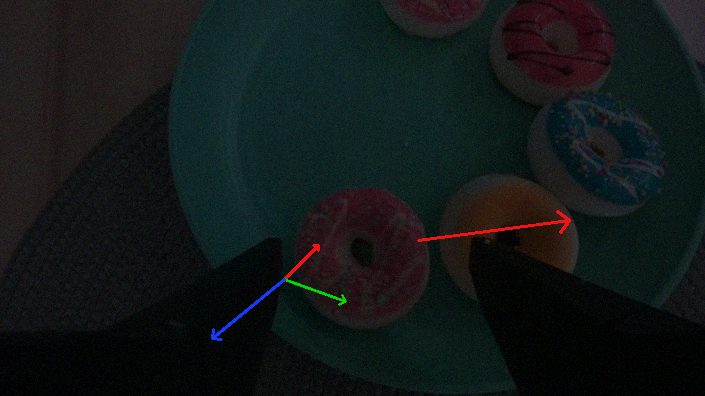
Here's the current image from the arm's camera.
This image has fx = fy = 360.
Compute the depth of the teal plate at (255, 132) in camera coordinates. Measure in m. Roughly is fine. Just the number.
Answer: 0.15
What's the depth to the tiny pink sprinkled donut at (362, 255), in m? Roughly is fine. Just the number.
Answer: 0.12
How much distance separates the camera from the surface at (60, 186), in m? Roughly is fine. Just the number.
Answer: 0.15
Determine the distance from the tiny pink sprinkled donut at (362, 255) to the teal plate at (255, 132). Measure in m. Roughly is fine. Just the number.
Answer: 0.07
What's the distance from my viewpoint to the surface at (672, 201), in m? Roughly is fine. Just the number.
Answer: 0.13
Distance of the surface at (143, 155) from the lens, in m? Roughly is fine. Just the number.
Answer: 0.15
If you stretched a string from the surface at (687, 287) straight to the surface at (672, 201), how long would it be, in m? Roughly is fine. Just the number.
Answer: 0.04
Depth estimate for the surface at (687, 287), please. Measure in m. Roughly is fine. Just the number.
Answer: 0.14
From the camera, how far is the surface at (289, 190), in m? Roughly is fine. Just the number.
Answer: 0.15
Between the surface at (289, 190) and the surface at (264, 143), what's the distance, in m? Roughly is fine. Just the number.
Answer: 0.02
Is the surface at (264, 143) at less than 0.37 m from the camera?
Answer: yep
